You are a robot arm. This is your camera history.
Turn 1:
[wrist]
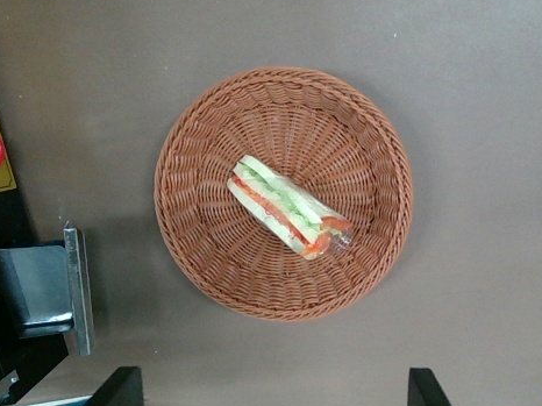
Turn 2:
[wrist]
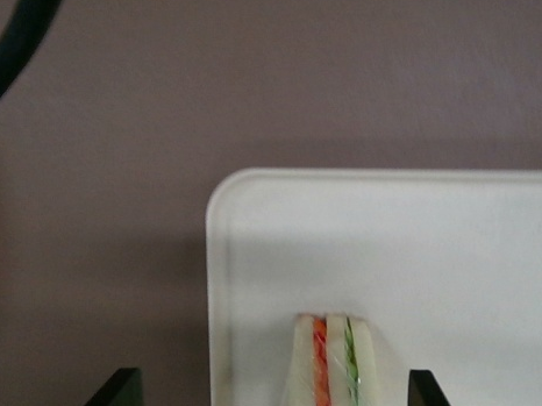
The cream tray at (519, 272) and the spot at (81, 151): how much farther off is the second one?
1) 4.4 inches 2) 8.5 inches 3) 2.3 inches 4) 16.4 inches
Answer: 3)
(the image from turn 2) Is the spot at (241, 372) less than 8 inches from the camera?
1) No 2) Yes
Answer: 1)
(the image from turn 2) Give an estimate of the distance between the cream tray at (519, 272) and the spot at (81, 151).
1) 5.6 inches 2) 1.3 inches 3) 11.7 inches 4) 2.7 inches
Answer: 3)
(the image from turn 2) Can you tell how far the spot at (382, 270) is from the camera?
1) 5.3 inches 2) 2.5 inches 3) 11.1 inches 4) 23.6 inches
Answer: 3)
